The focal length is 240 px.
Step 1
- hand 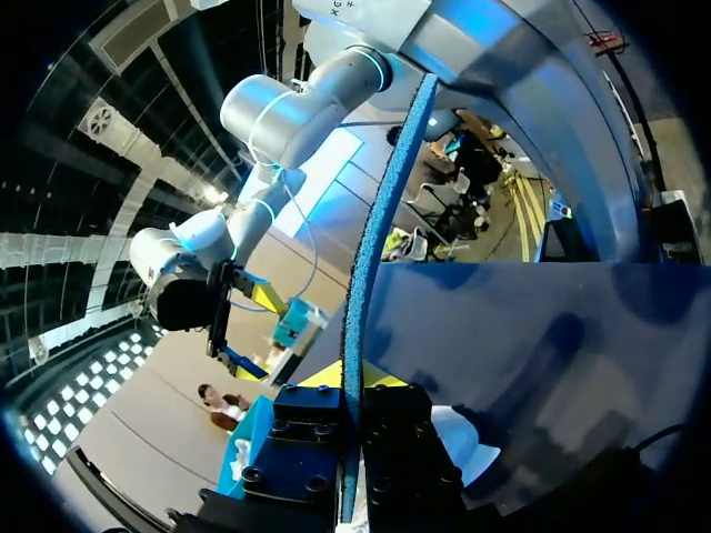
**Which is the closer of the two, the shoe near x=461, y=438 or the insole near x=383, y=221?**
The insole

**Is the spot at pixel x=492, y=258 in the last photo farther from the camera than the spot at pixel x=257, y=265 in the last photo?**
Nope

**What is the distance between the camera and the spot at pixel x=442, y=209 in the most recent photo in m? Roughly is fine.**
1.9 m

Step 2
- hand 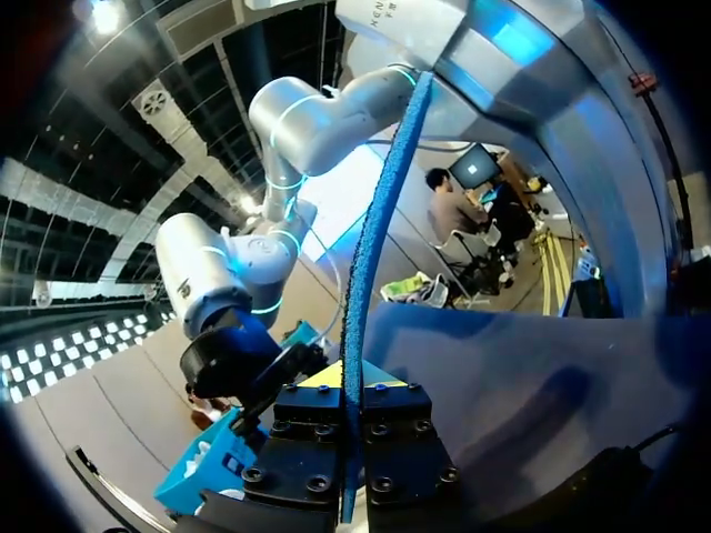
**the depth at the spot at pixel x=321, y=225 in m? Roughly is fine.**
2.0 m

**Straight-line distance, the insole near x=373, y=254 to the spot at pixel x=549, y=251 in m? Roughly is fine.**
2.1 m

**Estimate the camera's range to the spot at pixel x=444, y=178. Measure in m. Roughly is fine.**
1.9 m

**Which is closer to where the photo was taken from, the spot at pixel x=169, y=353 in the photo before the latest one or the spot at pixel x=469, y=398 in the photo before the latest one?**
The spot at pixel x=469, y=398 in the photo before the latest one

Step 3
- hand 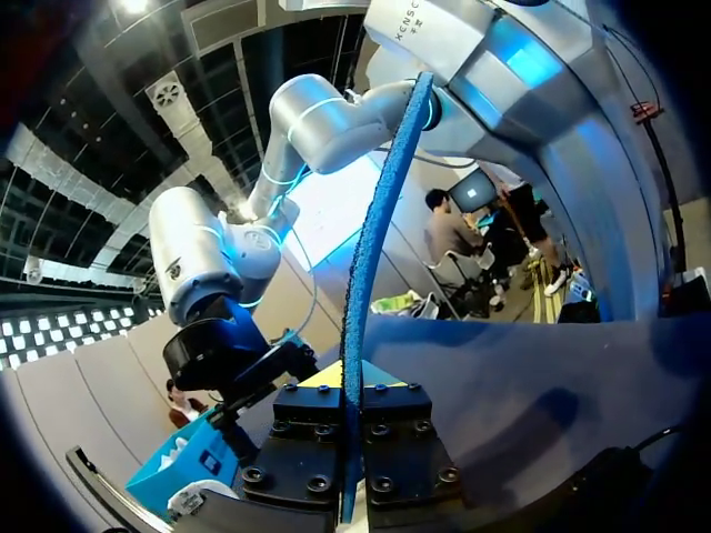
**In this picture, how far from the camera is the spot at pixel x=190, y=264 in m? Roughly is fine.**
0.2 m

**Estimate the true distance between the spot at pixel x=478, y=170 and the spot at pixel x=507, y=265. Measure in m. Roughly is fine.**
1.0 m

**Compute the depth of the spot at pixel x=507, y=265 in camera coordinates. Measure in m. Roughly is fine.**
1.9 m

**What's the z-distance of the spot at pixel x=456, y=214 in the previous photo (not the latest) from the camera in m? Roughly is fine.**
1.7 m

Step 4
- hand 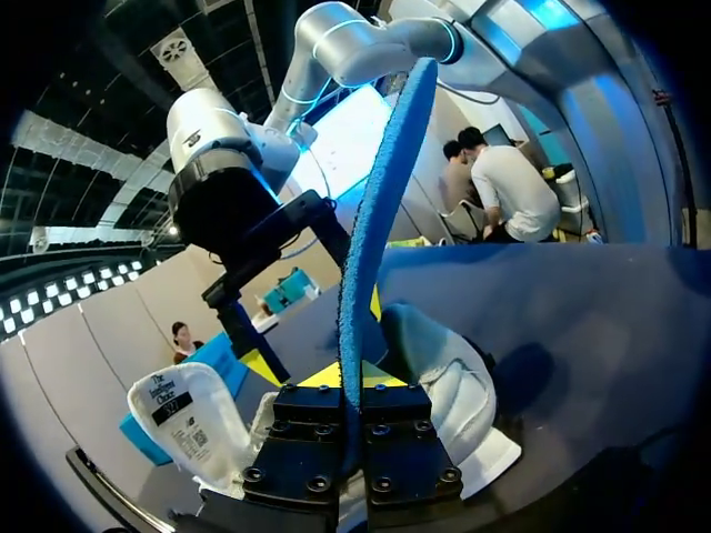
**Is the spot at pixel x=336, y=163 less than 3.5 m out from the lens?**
Yep

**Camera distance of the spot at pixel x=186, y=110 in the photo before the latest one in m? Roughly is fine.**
2.5 m

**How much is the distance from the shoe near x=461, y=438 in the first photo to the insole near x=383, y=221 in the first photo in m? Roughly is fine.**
0.2 m

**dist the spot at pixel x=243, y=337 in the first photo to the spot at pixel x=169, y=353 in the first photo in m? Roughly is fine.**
1.0 m

